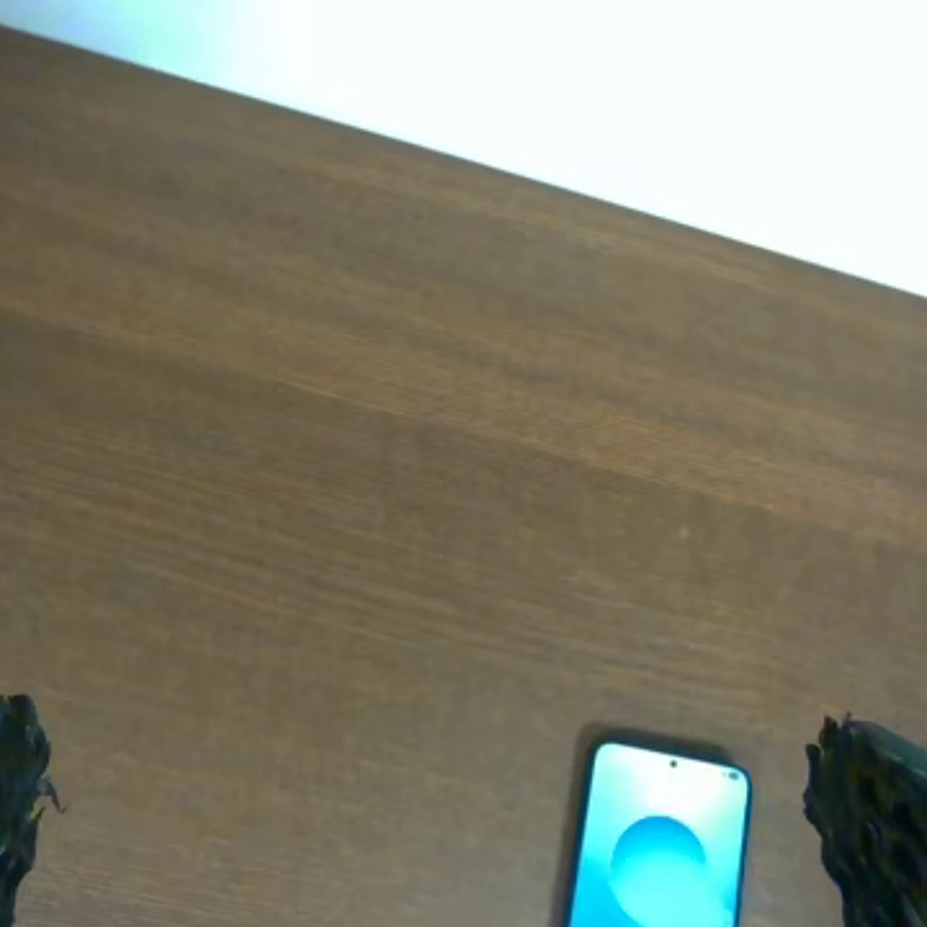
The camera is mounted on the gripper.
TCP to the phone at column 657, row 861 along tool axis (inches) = 7.1
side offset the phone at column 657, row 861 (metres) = right by 0.094
